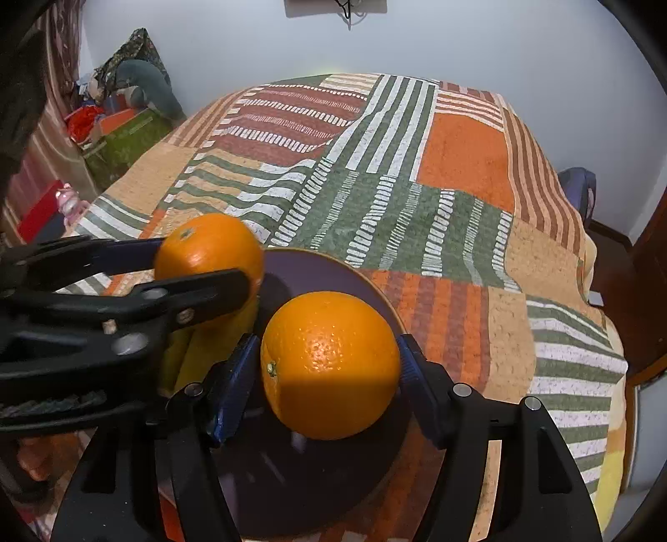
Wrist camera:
The depth at the bananas at (179,355) is 13.6 centimeters.
Measured from the camera, the spot at (472,234) is 22.3 centimeters away.
The spot at (291,454) appears at a camera distance of 11.5 centimeters.
From where the picture was taken, the spot at (468,345) is about 14.1 centimeters away.
The spot at (381,239) lies at roughly 22.7 centimeters from the camera.
